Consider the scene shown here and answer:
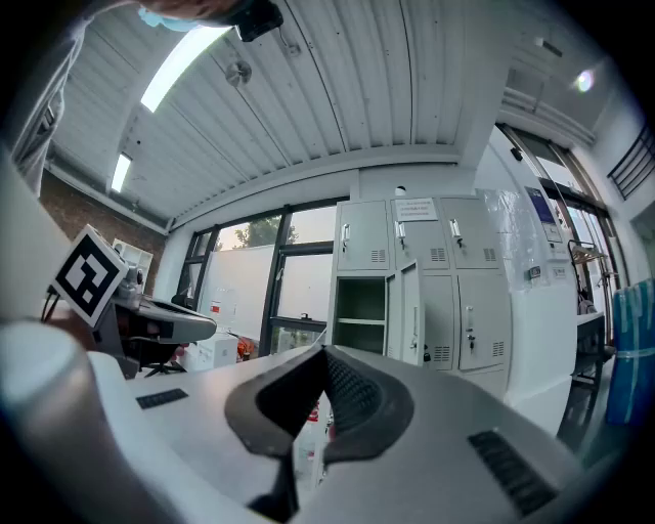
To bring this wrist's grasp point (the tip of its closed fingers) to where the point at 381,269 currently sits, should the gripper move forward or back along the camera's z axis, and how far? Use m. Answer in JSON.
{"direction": "forward", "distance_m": 0.606}

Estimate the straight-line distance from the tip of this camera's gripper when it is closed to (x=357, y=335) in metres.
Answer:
1.036

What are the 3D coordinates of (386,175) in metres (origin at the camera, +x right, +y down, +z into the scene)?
(0.618, -0.961, 1.445)

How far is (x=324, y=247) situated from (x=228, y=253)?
1667mm

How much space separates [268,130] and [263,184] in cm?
68.5

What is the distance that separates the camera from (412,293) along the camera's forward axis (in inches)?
18.64

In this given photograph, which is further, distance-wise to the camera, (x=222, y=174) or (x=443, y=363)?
(x=222, y=174)

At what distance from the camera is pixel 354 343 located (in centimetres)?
101.1

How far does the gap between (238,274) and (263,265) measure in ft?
1.498

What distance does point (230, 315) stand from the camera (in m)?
1.327

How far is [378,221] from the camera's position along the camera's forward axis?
79.6cm

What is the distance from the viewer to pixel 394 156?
52.89 inches

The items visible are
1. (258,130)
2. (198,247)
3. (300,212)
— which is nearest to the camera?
(258,130)

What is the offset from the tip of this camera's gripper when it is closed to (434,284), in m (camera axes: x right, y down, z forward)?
(0.483, 0.026, 0.505)

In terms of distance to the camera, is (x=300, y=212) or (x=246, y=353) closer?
(x=246, y=353)

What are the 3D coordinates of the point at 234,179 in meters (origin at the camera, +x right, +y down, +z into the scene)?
(-1.385, -1.292, 1.928)

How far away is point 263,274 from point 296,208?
0.995 m

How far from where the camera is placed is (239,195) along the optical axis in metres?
1.992

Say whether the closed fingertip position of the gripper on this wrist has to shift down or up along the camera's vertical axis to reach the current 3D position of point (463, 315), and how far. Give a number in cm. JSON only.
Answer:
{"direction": "down", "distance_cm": 15.9}

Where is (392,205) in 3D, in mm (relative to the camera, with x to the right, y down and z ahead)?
(361, -342, 796)

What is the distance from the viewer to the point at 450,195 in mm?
701

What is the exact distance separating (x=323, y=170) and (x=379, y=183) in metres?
0.644

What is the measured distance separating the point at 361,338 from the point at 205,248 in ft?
10.313

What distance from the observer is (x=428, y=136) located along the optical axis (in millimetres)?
1237

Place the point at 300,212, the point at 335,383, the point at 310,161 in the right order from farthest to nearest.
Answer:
the point at 300,212
the point at 310,161
the point at 335,383

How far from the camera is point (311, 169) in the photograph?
5.268 ft

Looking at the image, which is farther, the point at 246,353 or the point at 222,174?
the point at 222,174
